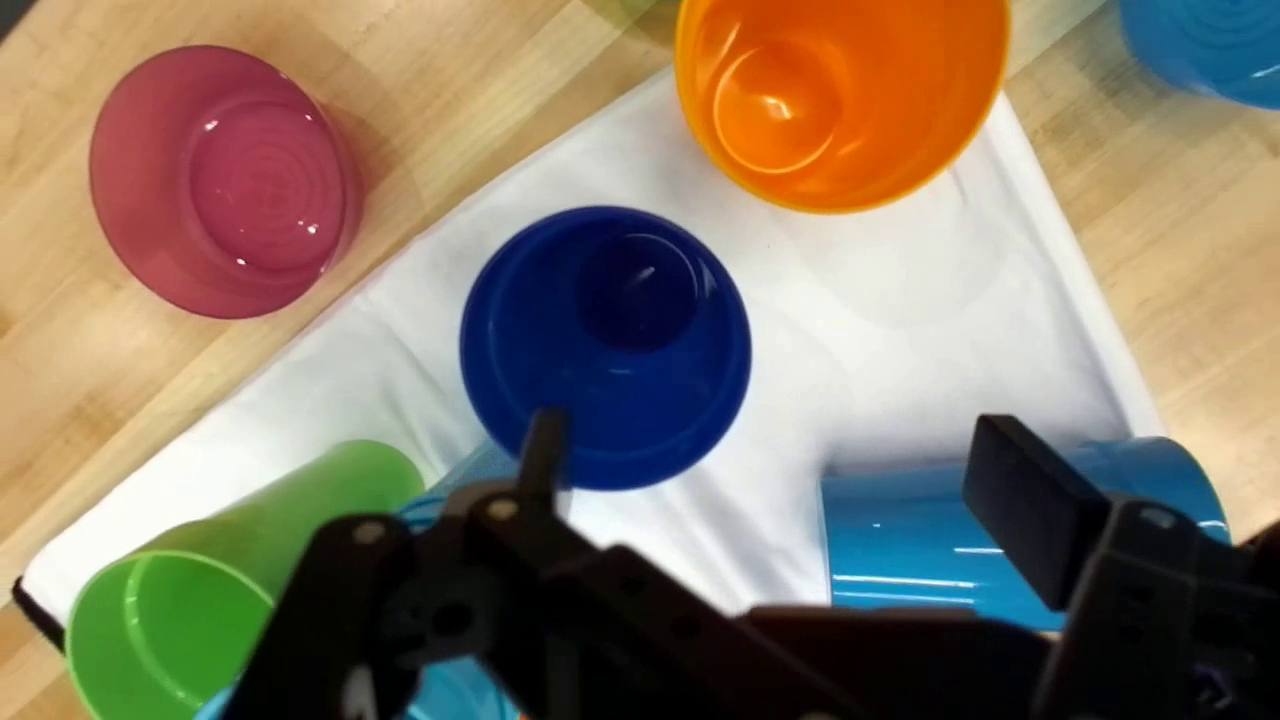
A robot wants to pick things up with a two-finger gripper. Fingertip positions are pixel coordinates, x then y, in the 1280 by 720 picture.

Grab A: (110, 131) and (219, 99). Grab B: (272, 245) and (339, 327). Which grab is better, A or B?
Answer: B

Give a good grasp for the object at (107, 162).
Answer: [[240, 32], [246, 109]]

